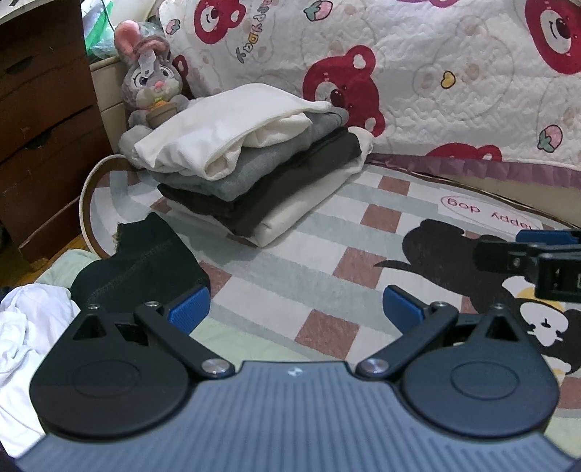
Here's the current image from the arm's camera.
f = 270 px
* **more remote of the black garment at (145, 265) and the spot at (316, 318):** The black garment at (145, 265)
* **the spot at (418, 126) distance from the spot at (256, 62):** 45.4 centimetres
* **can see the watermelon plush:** N
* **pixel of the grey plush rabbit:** (148, 80)
